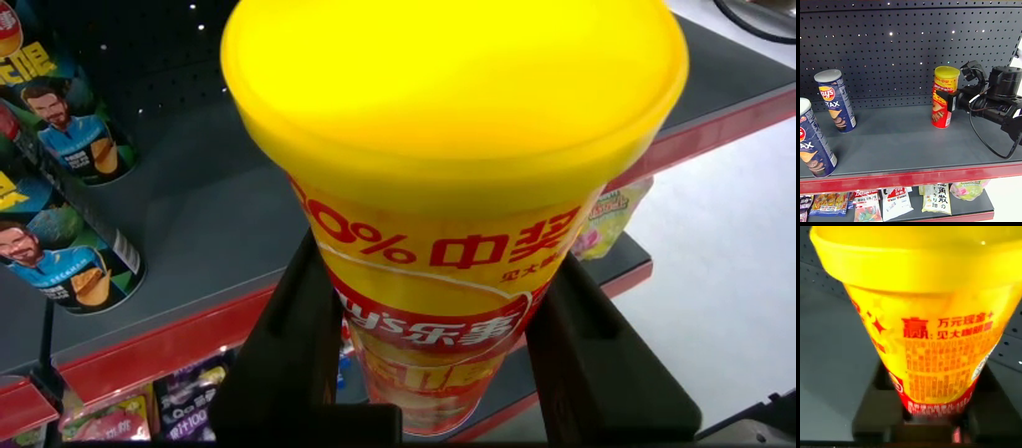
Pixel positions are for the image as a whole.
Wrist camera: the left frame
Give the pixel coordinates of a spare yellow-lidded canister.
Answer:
(453, 149)

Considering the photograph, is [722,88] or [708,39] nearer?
[722,88]

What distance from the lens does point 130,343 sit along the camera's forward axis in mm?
301

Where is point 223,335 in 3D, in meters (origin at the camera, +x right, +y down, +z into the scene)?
(-0.140, 0.084, 0.326)

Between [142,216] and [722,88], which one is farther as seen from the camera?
[722,88]

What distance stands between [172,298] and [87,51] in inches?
11.76

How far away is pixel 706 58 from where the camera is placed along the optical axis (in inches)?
21.11

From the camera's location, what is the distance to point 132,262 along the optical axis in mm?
322

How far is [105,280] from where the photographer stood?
0.302m

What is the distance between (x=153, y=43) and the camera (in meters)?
0.440

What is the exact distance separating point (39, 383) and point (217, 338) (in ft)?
0.410

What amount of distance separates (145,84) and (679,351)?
1.505 meters

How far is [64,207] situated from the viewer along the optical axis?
257 millimetres

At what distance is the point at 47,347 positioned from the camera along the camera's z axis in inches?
12.01

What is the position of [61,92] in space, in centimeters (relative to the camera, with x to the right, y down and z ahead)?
(-29.0, -12.1, 34.7)

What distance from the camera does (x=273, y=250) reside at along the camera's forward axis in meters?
0.349

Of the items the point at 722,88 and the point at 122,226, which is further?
the point at 722,88

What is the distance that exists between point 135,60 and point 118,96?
49 millimetres
